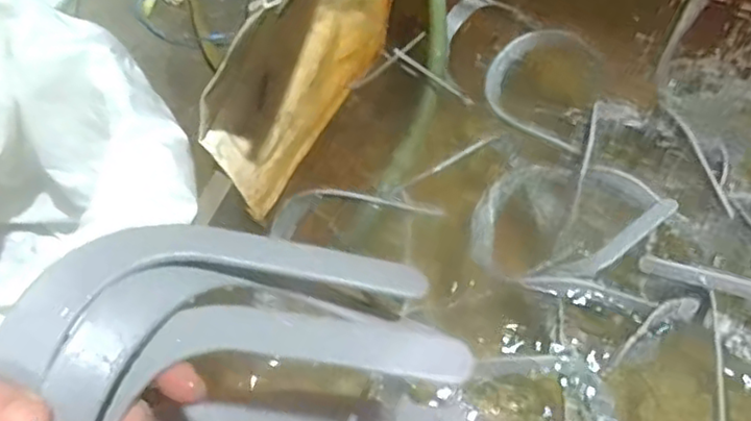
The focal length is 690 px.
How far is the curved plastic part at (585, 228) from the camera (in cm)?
74.9
